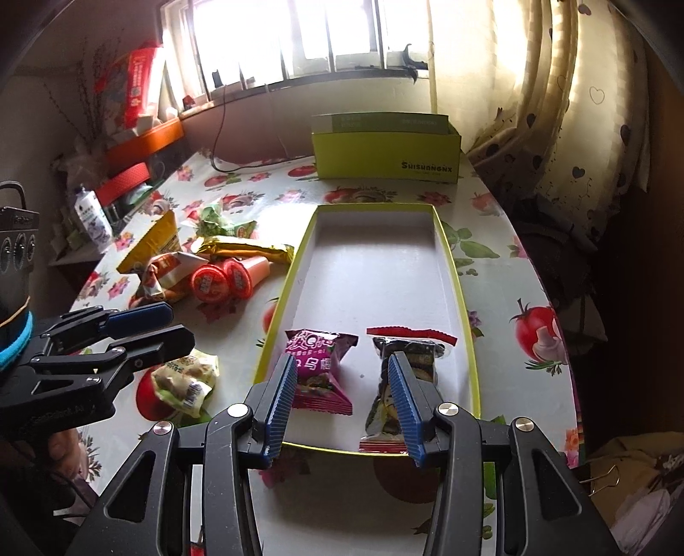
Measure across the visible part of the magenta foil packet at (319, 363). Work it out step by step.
True size ≈ 5.8 cm
Edges: (316, 411), (322, 331)
Size in pixels = sqrt((322 - 316)^2 + (411 - 331)^2) = 80 px
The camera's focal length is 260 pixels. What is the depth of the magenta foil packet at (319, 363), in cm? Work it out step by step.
Distance from the camera = focal length * true size / size in pixels = 260 * 5.8 / 80 = 18.9 cm
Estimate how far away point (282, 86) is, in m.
0.582
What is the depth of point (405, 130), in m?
0.384
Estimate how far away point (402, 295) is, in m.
0.256
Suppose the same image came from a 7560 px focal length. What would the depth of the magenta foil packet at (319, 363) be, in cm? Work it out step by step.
Distance from the camera = focal length * true size / size in pixels = 7560 * 5.8 / 80 = 548.1 cm
